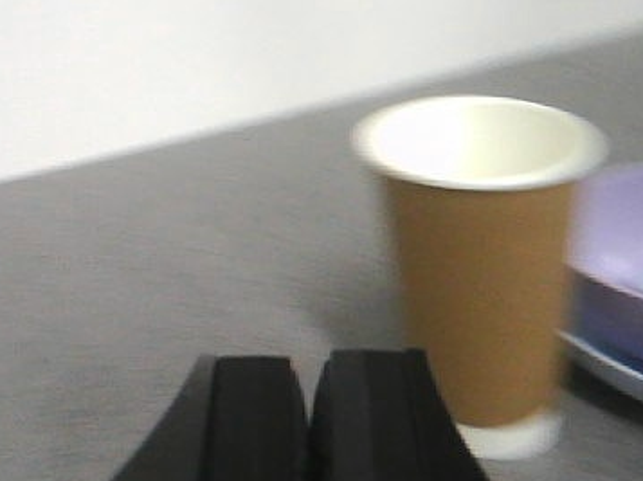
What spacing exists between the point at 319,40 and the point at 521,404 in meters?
0.462

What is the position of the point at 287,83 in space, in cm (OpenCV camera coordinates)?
(-2.9, -13.4, 75.7)

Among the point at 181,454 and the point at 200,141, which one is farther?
the point at 200,141

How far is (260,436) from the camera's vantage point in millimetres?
98

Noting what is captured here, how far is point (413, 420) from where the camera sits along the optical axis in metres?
0.101

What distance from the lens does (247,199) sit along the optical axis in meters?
0.617

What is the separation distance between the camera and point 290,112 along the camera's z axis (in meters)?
0.766

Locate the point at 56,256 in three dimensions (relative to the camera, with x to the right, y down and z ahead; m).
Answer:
(-0.166, 0.010, 0.560)

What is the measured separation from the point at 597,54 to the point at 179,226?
464mm

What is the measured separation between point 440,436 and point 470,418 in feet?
0.922

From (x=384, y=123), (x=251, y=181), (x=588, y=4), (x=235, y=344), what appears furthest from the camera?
(x=588, y=4)

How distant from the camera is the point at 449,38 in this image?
0.814 metres

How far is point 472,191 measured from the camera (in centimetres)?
30.7

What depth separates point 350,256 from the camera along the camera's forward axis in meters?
0.531

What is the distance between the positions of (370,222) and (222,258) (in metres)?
0.099

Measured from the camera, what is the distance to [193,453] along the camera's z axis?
0.301 feet

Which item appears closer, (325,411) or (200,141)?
(325,411)

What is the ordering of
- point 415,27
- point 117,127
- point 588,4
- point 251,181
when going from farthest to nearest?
point 588,4, point 415,27, point 117,127, point 251,181

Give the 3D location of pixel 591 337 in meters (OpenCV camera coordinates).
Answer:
(0.123, 0.044, 0.411)

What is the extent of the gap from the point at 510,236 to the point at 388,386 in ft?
0.717

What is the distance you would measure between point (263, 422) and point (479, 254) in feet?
0.760

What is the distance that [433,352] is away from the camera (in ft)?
1.181

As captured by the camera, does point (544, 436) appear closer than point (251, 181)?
Yes
